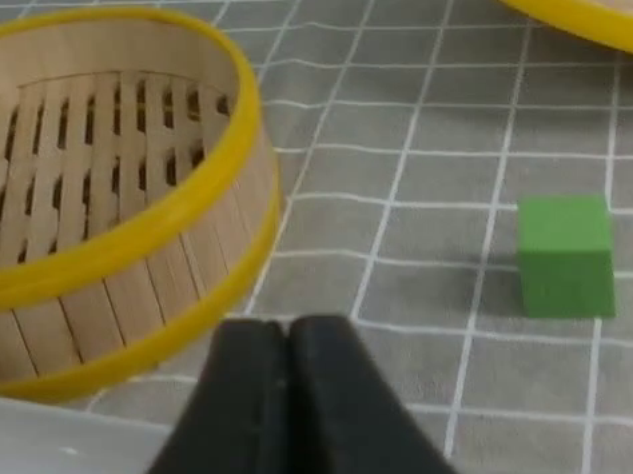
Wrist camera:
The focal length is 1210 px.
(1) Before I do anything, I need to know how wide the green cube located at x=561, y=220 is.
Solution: 3.5cm
